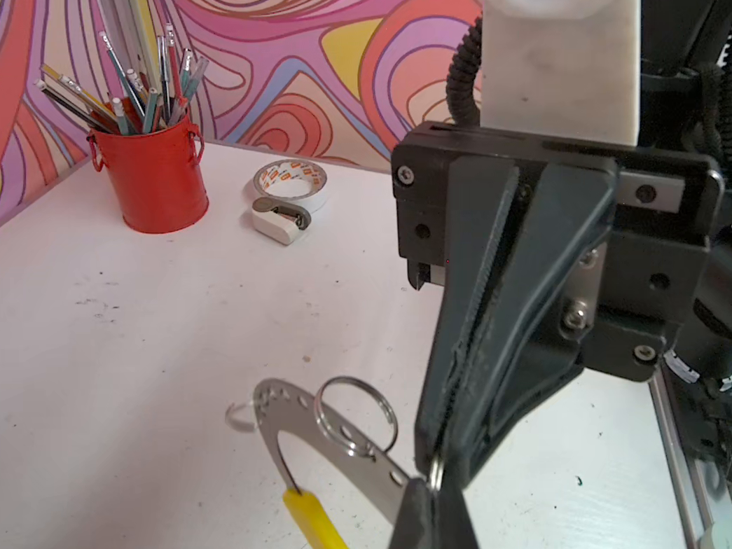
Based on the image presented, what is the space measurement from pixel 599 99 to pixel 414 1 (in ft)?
1.77

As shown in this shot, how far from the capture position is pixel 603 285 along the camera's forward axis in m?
0.15

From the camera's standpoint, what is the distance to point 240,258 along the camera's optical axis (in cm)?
54.6

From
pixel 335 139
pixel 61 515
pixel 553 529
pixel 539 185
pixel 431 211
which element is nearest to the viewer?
pixel 539 185

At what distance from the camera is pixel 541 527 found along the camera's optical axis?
1.123 ft

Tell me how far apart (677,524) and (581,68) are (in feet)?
1.19

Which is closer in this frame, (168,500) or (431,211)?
(431,211)

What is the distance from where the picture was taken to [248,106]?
2.484ft

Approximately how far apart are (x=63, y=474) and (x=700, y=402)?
516mm

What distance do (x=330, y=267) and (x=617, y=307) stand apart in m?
0.40

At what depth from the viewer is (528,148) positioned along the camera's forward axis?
0.451 ft

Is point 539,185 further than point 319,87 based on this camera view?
No

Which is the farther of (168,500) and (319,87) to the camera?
(319,87)

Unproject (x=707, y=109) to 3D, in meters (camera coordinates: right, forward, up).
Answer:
(0.142, 0.174, 0.064)

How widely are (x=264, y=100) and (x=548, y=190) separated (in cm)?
69.5

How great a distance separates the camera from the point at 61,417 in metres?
0.42

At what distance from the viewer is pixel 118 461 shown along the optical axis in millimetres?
389

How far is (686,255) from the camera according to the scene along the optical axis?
129mm

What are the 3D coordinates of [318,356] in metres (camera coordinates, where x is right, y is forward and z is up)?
(-0.040, 0.452, -0.069)

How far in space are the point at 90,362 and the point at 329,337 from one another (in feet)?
0.67

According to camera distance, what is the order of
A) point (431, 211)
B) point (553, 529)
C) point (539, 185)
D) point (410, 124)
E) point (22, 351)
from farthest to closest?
point (410, 124) → point (22, 351) → point (553, 529) → point (431, 211) → point (539, 185)

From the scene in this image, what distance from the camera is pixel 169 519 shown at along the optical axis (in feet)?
1.18

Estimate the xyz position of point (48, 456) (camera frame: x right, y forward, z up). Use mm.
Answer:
(-229, 394, -123)
